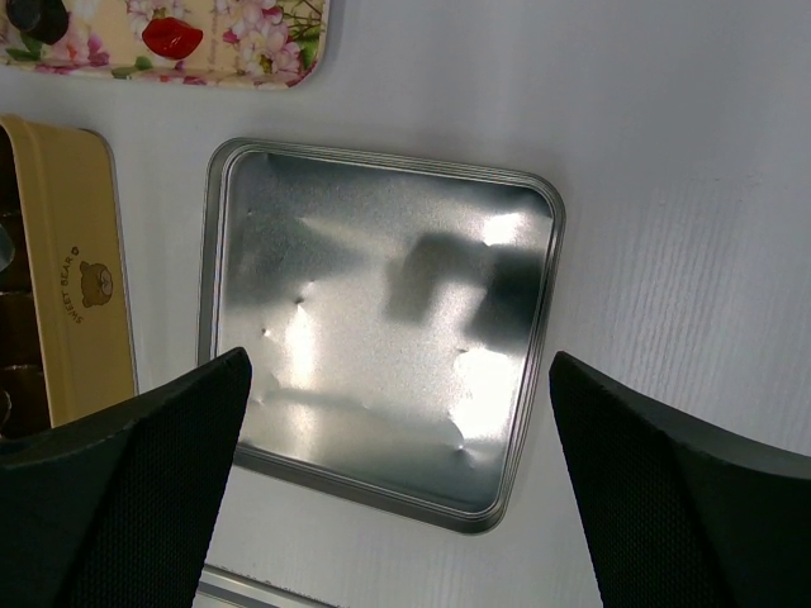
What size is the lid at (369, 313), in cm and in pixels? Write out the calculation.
Real size ≈ 19.2 cm
Endpoints: (343, 497), (392, 156)
Size in pixels = sqrt((392 - 343)^2 + (497 - 156)^2) = 345 px
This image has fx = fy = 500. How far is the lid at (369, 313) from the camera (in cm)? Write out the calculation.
Depth = focal length * real size / size in pixels = 500 * 19.2 / 345 = 27.8 cm
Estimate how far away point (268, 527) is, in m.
0.305
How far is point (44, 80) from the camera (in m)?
0.293
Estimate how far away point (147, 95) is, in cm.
27.8
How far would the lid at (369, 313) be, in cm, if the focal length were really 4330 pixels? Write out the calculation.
Depth = focal length * real size / size in pixels = 4330 * 19.2 / 345 = 241.0 cm
